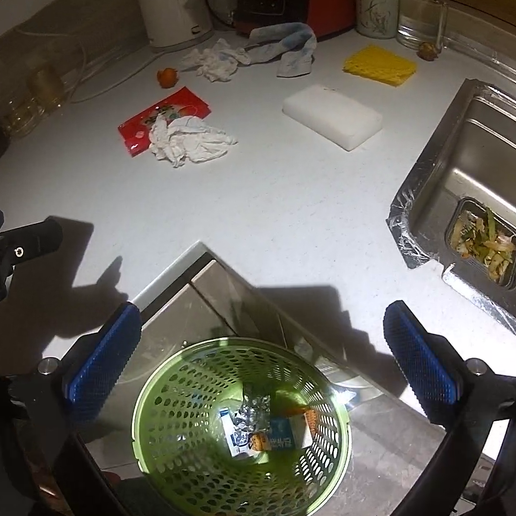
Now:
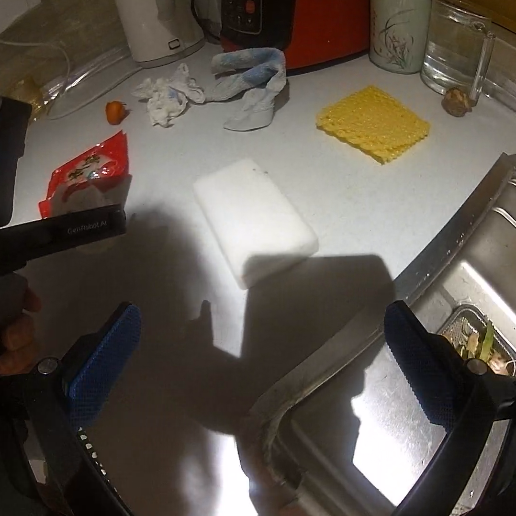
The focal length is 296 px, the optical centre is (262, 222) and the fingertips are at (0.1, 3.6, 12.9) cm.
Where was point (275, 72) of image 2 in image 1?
[310, 37]
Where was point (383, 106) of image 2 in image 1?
[384, 55]
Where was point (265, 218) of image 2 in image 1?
[345, 109]
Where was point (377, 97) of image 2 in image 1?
[378, 51]
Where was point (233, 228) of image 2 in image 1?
[328, 115]
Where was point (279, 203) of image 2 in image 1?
[351, 102]
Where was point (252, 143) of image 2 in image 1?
[307, 81]
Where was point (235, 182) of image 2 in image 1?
[315, 95]
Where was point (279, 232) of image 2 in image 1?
[358, 115]
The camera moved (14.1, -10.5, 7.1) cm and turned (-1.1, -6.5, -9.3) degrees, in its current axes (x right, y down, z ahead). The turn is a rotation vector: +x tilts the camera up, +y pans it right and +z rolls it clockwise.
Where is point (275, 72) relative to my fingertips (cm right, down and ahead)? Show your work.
Same point in image 1: (310, 37)
Lens distortion: too large to triangulate
Depth ≈ 29.0 cm
Right of the camera ≈ 1.5 cm
Down from the camera ≈ -16.1 cm
From the fingertips = (right, down, depth) - fingertips = (1.5, -16.1, 29.0) - (0.1, 3.6, 12.9) = (1.4, -19.7, 16.1) cm
If I closed now, would that point be between the fingertips? no
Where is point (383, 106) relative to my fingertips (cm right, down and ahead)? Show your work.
Same point in image 1: (384, 55)
Lens distortion: too large to triangulate
Depth ≈ 27.7 cm
Right of the camera ≈ 12.8 cm
Down from the camera ≈ -12.2 cm
From the fingertips = (right, down, depth) - fingertips = (12.8, -12.2, 27.7) - (0.1, 3.6, 12.9) = (12.7, -15.8, 14.8) cm
If I closed now, would that point be between the fingertips? no
